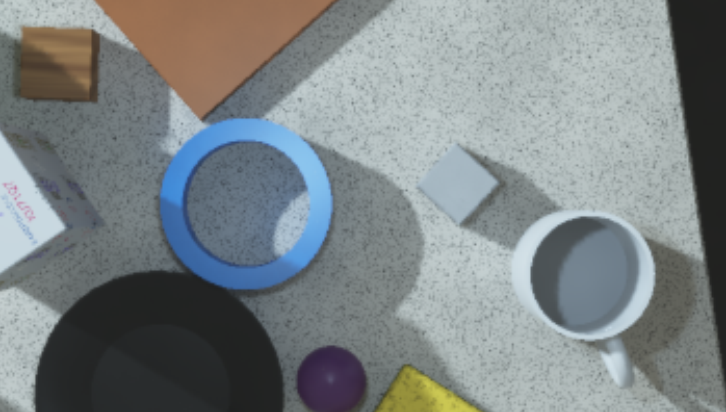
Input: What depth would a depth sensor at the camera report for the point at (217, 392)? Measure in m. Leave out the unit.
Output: 1.36
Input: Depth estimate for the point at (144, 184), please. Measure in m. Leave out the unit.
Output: 1.37
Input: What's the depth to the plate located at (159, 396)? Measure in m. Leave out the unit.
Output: 1.36
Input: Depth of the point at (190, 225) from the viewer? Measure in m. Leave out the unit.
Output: 1.35
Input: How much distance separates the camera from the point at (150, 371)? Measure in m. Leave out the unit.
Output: 1.36
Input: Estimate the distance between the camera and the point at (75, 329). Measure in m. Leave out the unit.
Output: 1.35
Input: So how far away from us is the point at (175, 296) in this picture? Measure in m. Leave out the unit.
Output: 1.35
